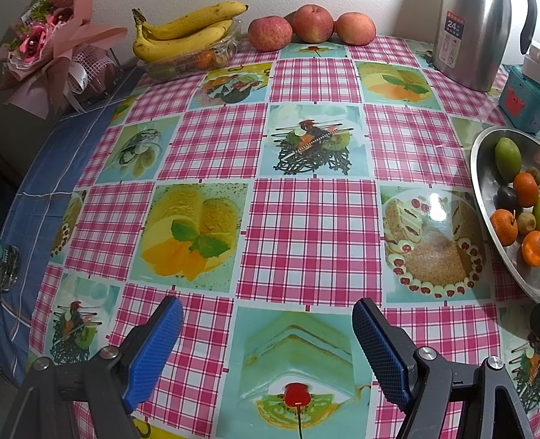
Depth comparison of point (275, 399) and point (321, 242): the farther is point (321, 242).
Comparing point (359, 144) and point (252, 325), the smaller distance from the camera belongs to point (252, 325).
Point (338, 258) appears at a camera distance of 21.7 centimeters.
